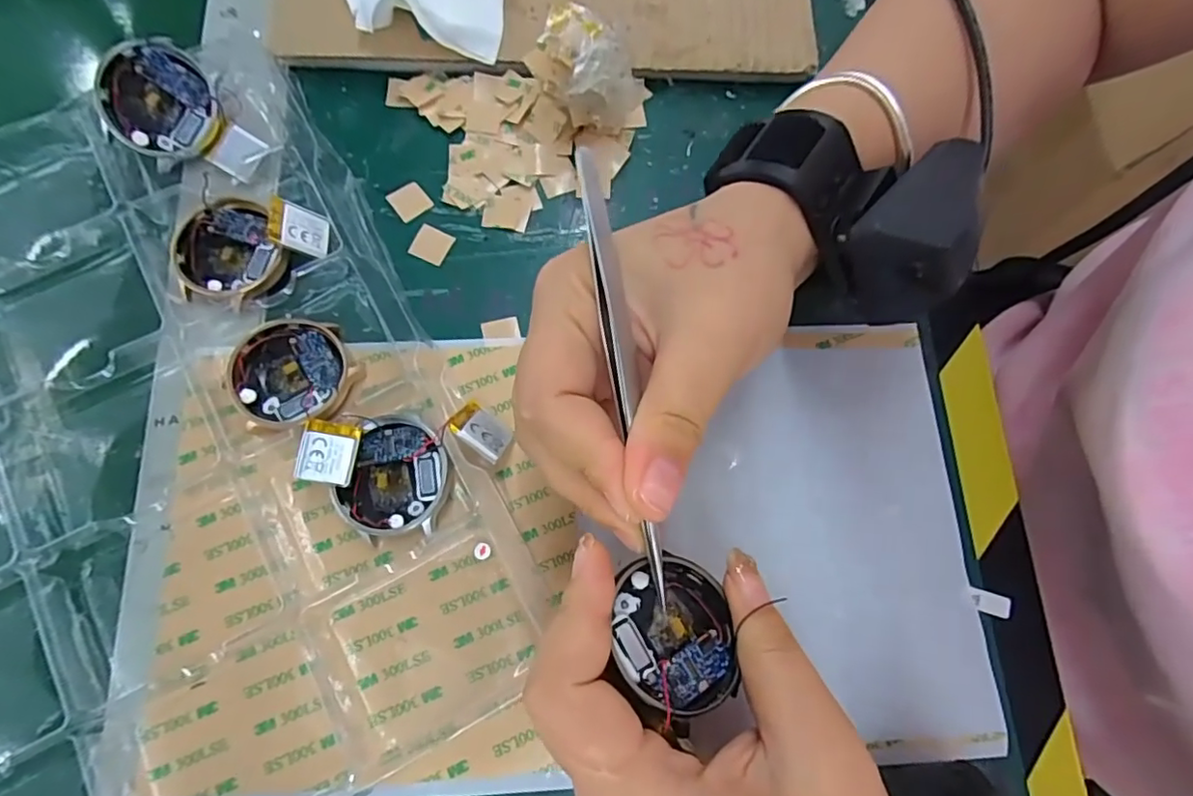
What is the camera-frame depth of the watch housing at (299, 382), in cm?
22.5
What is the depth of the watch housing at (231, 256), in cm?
23.6
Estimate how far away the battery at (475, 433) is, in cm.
21.6
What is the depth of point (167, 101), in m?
0.238
